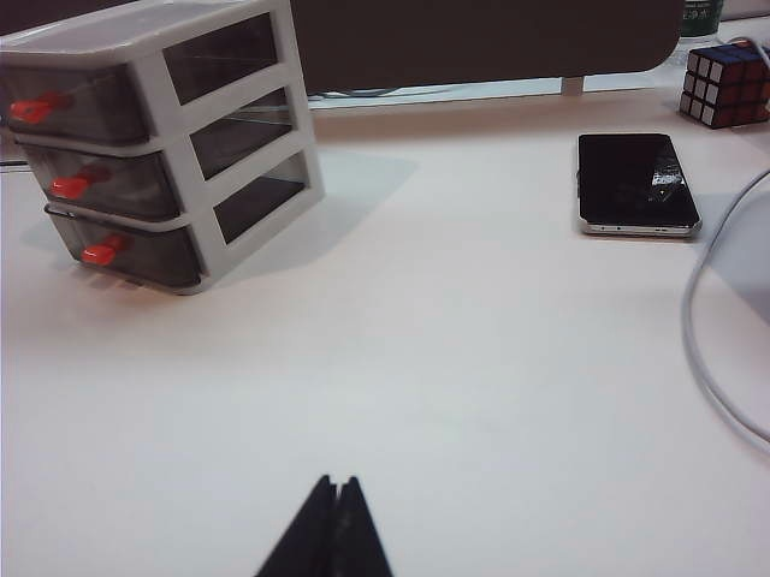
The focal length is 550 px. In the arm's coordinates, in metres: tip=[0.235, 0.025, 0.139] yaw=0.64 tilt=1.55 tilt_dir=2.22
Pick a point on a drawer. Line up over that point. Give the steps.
Drawer: at (157, 257)
Spot straight below the gripper: below the picture
Gap right in the picture ≈ -0.157 m
Gap up in the picture ≈ 0.246 m
Picture right, in the arm's axes = (cos(yaw), sin(yaw)) = (cos(0.64), sin(0.64)) = (0.802, 0.597)
Picture up, in the arm's axes = (-sin(yaw), cos(yaw)) = (-0.597, 0.802)
Move = gap right × picture right + gap up × picture up = -0.157 × (0.802, 0.597) + 0.246 × (-0.597, 0.802) = (-0.273, 0.104) m
Goal = tip + move = (0.235, 0.025) + (-0.273, 0.104) = (-0.038, 0.129) m
Distance to move = √((-0.273)² + 0.104²) = 0.292 m
Lined up before the move (within 0.02 m)? 0.292 ≥ 0.02, so no
